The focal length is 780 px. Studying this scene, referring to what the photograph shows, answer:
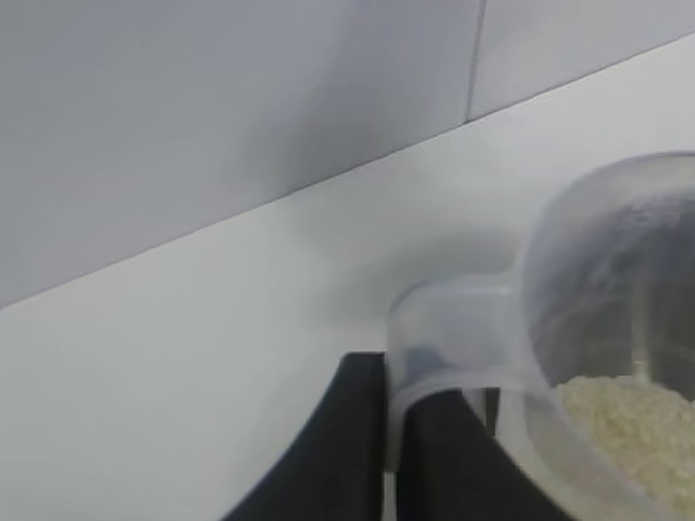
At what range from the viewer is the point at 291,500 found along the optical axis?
0.080 metres

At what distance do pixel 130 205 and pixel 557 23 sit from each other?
28.9 cm

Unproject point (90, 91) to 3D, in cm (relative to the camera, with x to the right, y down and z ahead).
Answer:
(-11.3, -7.4, 35.0)

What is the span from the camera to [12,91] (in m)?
0.332

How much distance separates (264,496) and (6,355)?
0.348m

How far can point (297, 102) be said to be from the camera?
41.7 cm

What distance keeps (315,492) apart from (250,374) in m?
0.300

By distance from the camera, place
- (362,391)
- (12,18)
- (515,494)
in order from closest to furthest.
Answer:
1. (515,494)
2. (362,391)
3. (12,18)

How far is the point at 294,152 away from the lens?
1.444 feet

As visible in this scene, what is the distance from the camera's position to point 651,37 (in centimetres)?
55.8

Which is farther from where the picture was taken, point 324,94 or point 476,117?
point 476,117

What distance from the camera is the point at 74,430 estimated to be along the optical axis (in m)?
0.359

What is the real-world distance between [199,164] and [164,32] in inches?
3.14

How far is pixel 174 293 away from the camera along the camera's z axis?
41.7cm

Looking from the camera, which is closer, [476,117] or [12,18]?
[12,18]

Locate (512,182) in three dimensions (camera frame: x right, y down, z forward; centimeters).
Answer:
(10.0, -4.7, 46.6)

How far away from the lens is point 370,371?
11.1cm
